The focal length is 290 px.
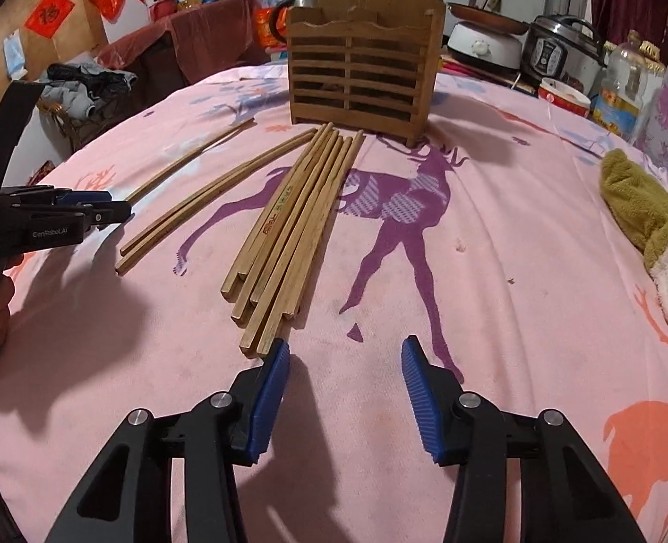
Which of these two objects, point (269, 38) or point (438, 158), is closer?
point (438, 158)

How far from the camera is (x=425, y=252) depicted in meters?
0.16

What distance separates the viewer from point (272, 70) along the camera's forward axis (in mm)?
482

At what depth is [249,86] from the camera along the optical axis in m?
0.43

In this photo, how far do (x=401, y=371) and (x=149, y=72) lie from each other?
8.490 ft

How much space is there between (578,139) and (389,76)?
1.158 feet

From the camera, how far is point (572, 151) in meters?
0.27

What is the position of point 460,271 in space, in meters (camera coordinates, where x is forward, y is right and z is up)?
(0.150, 0.070, 0.000)

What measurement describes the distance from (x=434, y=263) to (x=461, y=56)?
0.81m

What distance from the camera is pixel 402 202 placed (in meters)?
0.19

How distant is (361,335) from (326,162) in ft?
0.49

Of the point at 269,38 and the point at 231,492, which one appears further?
the point at 269,38

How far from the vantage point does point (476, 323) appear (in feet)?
0.42

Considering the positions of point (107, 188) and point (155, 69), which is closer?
point (107, 188)

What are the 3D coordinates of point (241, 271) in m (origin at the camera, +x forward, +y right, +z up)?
(0.152, -0.050, 0.000)

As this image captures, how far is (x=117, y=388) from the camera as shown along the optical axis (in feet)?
0.36

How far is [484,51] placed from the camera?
0.53m

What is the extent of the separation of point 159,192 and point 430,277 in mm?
227

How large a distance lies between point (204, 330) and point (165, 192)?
0.15 metres

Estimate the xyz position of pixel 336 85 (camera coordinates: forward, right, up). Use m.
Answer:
(0.249, 0.000, 0.186)

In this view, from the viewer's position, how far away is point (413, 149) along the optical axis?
0.807ft

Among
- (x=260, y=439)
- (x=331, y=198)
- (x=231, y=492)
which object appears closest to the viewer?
(x=231, y=492)

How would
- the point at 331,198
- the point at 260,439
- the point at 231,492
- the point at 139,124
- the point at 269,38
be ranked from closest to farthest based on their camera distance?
the point at 231,492, the point at 260,439, the point at 331,198, the point at 139,124, the point at 269,38
